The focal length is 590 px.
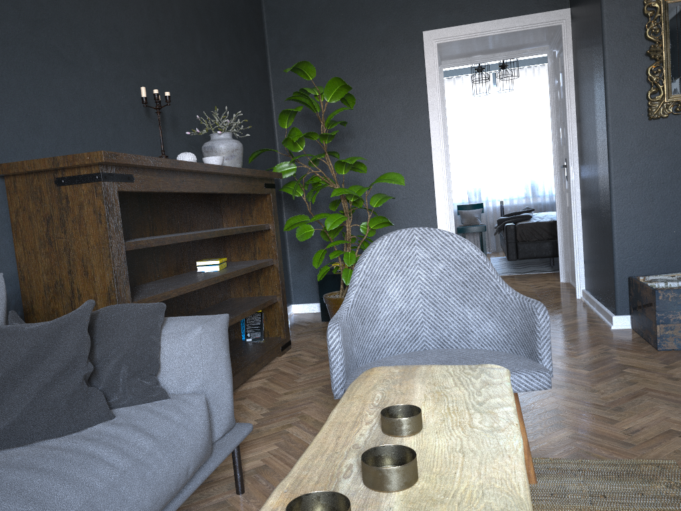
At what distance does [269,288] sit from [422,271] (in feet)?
6.87

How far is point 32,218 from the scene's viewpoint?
2165 mm

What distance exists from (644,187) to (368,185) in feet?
7.29

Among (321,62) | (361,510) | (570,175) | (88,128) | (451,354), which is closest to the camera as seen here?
(361,510)

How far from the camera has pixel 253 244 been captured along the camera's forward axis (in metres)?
3.91

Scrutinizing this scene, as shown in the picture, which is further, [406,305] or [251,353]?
[251,353]

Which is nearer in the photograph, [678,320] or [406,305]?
[406,305]

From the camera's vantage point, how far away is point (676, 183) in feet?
11.6

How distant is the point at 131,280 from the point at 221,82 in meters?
1.90

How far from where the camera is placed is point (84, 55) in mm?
2710

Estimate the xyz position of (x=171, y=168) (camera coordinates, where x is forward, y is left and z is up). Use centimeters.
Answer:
(247, 71, 41)

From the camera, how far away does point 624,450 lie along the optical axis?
1994 millimetres

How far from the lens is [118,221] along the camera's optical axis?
2158 mm

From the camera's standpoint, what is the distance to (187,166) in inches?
103

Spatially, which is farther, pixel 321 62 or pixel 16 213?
pixel 321 62

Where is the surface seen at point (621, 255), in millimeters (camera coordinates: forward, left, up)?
(3646, -1737, 60)

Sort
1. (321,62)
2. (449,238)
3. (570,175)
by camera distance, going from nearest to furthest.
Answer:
(449,238) → (570,175) → (321,62)

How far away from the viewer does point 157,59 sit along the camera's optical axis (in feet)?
11.0

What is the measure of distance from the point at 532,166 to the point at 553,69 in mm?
3676

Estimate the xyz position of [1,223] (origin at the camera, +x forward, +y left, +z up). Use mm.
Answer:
(2172, 1248, 154)

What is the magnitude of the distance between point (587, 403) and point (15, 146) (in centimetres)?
251

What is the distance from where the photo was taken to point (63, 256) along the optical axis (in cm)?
215

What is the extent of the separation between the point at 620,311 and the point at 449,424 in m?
3.19
